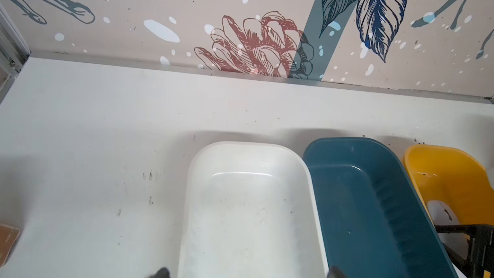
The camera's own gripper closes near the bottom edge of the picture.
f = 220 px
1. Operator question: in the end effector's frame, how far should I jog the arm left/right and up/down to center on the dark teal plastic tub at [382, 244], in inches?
The in-plane displacement from the gripper axis to the dark teal plastic tub at [382, 244] amounts to 8.3 inches to the right and 7.1 inches down.
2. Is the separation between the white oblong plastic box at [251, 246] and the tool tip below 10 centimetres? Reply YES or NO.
NO
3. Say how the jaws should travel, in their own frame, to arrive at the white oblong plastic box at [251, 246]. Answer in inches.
Shift 0.3 inches to the right, 6.1 inches down and 5.9 inches forward.
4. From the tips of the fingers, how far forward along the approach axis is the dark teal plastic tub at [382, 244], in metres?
It's 0.177 metres.
